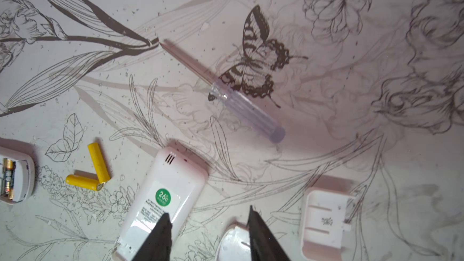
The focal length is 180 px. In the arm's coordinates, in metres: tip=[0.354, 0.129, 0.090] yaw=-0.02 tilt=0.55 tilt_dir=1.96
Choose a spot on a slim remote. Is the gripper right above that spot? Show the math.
Slim remote: pixel (162, 200)
Going straight down, the gripper lands at: (227, 180)
Gap right in the picture ≈ -0.059 m
Gap up in the picture ≈ -0.016 m
Picture right, in the arm's axes = (cos(yaw), sin(yaw)) = (cos(-0.02), sin(-0.02)) = (1.000, -0.020)
Picture up, in the arm's axes = (-sin(yaw), cos(yaw)) = (0.020, 1.000)
Move = gap right * picture right + gap up * picture up = -0.059 * (1.000, -0.020) + (-0.016) * (0.020, 1.000) = (-0.059, -0.015) m
New position = tip + move = (0.354, 0.129) + (-0.059, -0.015) = (0.295, 0.114) m
Length of the move = sqrt((-0.059)^2 + (-0.015)^2) = 0.061 m
Lined up (within 0.02 m)? 0.061 >= 0.02, so no
